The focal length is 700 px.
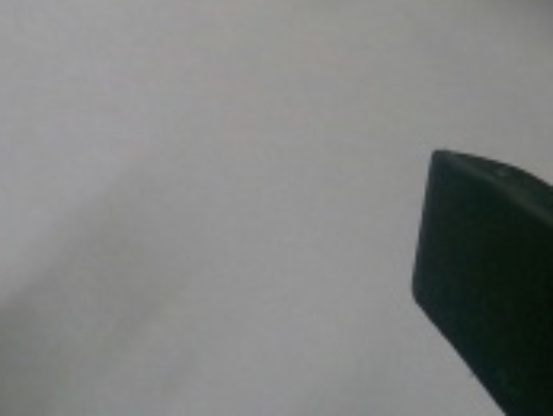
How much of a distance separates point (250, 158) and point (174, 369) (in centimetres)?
6.5

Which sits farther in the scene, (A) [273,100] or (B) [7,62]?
(A) [273,100]

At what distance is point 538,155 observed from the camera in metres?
0.26

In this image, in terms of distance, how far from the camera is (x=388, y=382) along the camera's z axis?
0.571 ft

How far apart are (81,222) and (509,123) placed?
16.6 centimetres

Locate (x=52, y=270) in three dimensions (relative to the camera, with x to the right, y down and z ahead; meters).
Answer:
(-0.047, 0.013, 0.142)

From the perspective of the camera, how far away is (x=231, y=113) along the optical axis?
0.635ft

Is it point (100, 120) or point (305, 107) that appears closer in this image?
point (100, 120)

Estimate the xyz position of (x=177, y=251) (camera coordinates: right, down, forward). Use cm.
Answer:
(-2.3, 1.0, 16.1)

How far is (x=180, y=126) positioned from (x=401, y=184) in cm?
6.9

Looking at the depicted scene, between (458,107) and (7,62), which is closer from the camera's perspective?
(7,62)

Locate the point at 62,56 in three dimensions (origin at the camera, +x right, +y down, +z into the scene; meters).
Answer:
(-0.055, -0.040, 0.173)

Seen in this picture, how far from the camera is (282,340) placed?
0.539 ft

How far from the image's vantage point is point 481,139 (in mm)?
247

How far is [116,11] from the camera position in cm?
19.1

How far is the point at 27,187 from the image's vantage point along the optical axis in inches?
5.84

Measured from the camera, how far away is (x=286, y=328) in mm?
166

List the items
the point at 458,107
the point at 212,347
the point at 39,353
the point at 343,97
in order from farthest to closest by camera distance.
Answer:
the point at 458,107
the point at 343,97
the point at 212,347
the point at 39,353

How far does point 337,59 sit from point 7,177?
122 mm

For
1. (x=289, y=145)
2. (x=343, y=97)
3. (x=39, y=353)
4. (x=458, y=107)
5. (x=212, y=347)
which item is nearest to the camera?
(x=39, y=353)

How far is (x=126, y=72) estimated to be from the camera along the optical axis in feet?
0.59

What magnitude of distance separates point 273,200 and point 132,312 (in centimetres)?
5.4

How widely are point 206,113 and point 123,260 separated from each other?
5.4 centimetres
